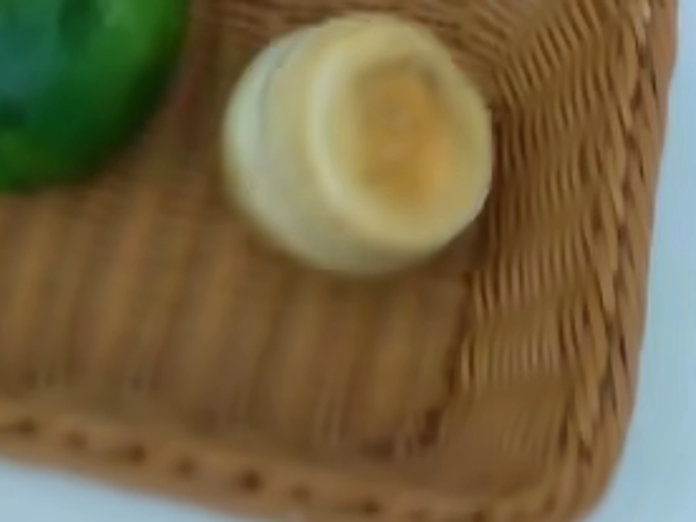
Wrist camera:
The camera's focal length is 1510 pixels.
The distance from the camera to the tan basket at (x=76, y=414) is 0.339 m.
The vector from the tan basket at (x=76, y=414) to the spot at (x=165, y=366) has a length of 0.067 m.
The distance between the lens and the spot at (x=460, y=500) is 0.339 m.
The image puts the spot at (x=281, y=250) at a depth of 0.420 m.
The estimated depth of the spot at (x=543, y=21) from the camera is 0.435 m.
In this image, the depth of the spot at (x=422, y=440) is roughly 0.407 m.
Along the camera's viewing axis, the spot at (x=545, y=109) is 0.423 m out.
The straight-line distance between the spot at (x=545, y=109) and the spot at (x=235, y=175) is 0.096 m.
